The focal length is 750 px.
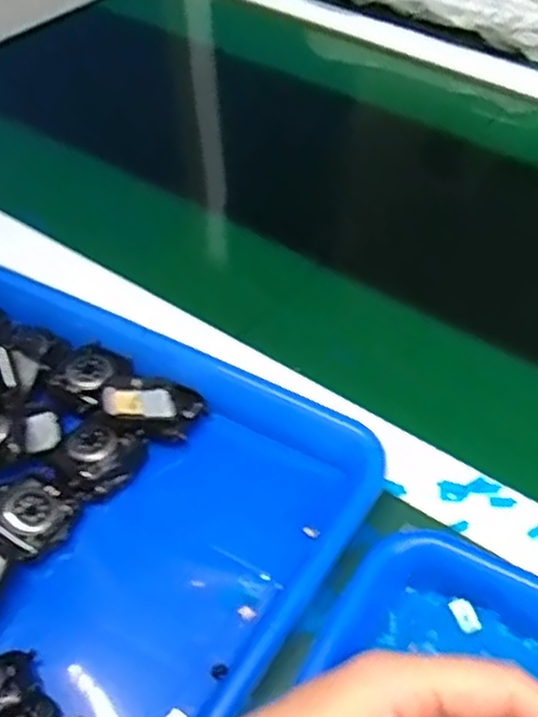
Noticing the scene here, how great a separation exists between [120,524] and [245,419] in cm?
9.4

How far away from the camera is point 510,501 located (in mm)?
386

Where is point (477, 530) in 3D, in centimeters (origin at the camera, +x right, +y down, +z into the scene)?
(11.0, 9.1, 37.6)

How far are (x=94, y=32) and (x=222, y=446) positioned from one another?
0.596 meters

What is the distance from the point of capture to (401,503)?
0.391m

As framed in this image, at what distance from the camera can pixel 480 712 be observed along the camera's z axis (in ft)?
0.709

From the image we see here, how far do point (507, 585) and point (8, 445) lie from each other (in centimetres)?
26.6

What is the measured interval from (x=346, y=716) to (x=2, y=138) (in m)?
0.803

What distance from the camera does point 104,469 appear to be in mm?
395

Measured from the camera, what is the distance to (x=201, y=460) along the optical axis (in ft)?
1.402

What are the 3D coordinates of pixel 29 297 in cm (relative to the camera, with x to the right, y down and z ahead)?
(-14.7, -3.4, 48.6)

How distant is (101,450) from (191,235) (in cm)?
76.3

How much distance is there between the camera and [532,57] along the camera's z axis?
72.1 centimetres

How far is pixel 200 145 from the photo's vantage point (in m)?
1.038

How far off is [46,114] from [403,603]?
0.728 m

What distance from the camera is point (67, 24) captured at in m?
0.837

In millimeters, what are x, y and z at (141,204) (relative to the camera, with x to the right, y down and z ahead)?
(-167, -199, 1061)

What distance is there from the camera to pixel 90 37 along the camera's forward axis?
862 mm
